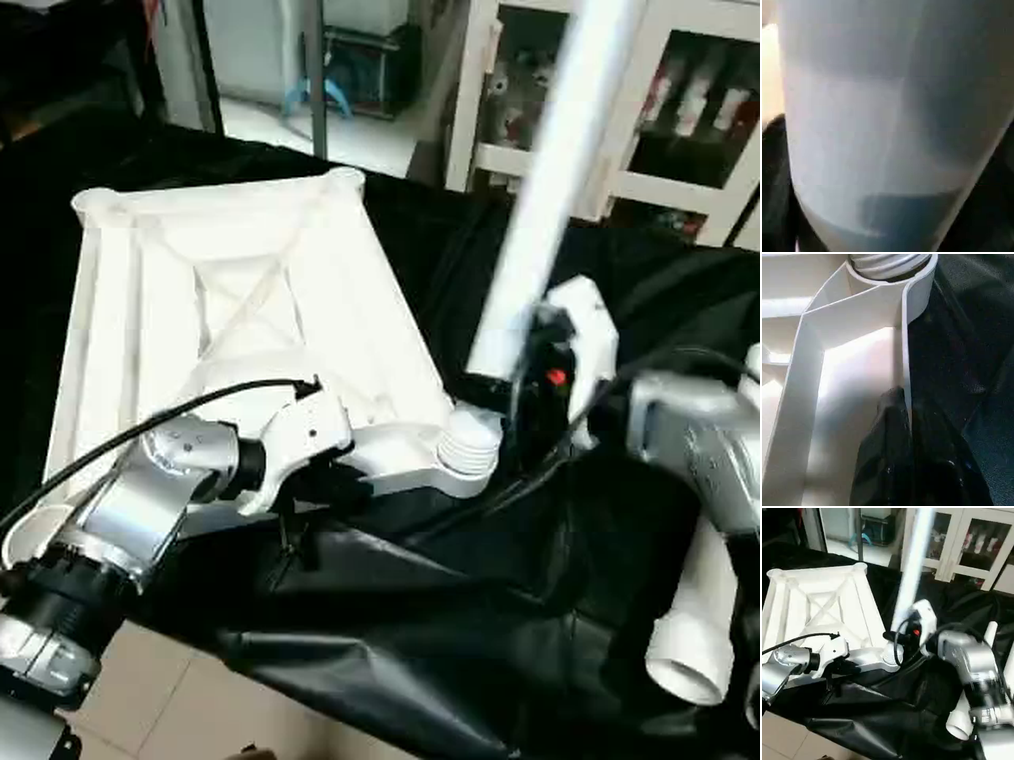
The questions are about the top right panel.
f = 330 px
I'd like the distance from the camera to the leg located at (901, 70). -> ~1.8 inches
How far does the camera sit from point (1004, 178)? -> ~3.0 inches
Tell me the distance between the camera and point (915, 210). -> ~2.6 inches
Of the two, point (932, 248) and point (995, 135), which is closest to the camera? -> point (995, 135)
Find the real distance, not the image one, between point (1004, 178) and point (932, 115). -> ~1.4 inches
Need depth of point (932, 115) from the camera. -> ~2.0 inches
I want to know how far point (800, 156) is from the camera. -> ~2.6 inches
